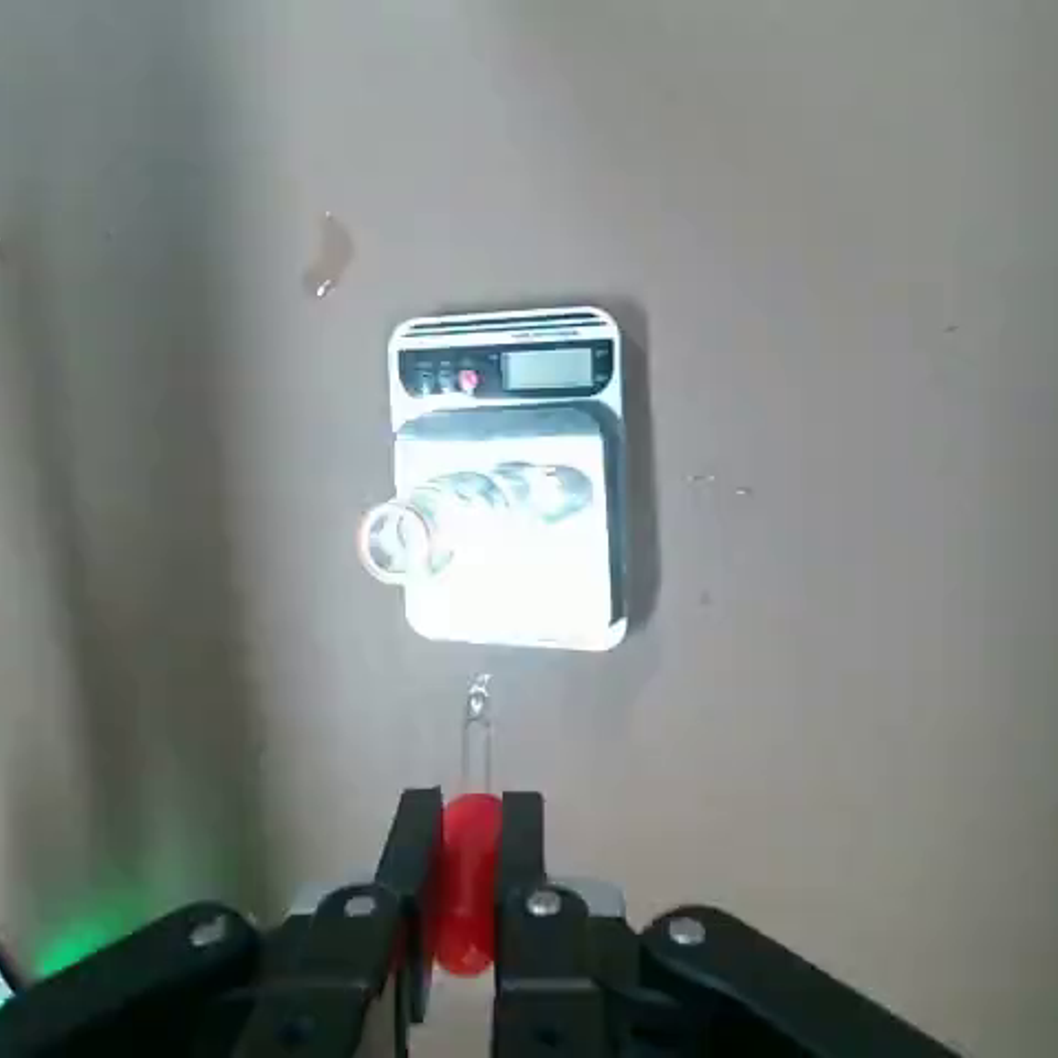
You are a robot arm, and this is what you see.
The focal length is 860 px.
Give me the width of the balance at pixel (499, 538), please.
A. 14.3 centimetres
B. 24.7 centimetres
A.
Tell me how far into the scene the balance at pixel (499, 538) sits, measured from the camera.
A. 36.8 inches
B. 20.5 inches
B.
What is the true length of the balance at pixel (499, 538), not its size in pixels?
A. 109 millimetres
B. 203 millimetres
B.
